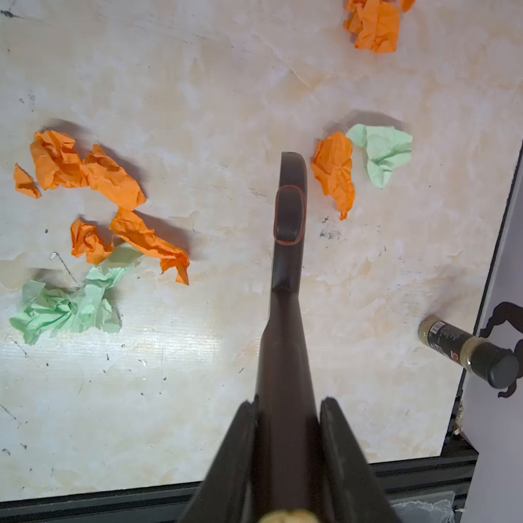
> Does the small dark bottle seen at (490, 362) measure less than 2cm from side to side?
No
> camera to the small dark bottle seen at (490, 362) distance pls
Answer in cm.
Approximately 30.5cm
